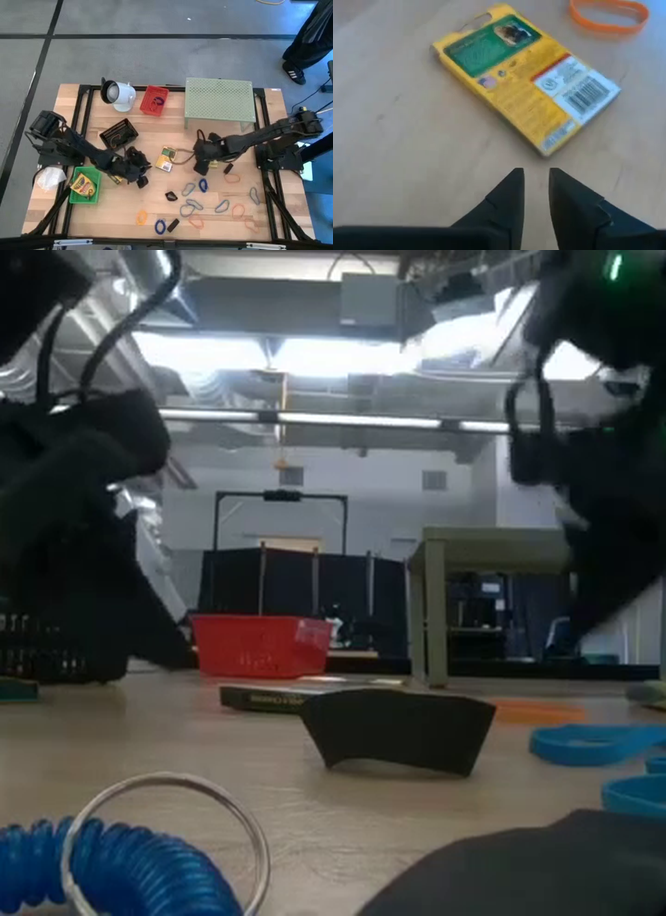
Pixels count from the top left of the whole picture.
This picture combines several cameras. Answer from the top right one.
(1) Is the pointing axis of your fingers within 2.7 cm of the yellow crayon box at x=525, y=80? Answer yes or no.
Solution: No
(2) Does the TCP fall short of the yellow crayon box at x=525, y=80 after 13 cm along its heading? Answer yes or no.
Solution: No
